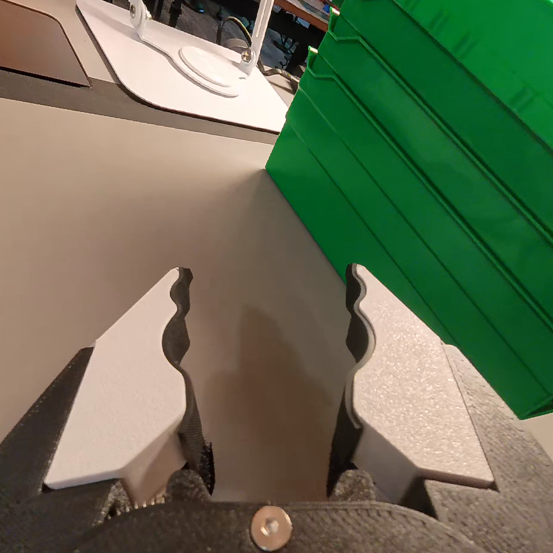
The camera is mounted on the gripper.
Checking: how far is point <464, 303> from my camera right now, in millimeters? ~216 millimeters
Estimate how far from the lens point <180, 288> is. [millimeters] ~118 millimeters
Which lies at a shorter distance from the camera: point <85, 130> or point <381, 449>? Point <381, 449>
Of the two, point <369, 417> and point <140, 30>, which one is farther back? Point <140, 30>
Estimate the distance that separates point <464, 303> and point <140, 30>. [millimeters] ~383 millimeters
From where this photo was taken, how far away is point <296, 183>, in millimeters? ~302 millimeters
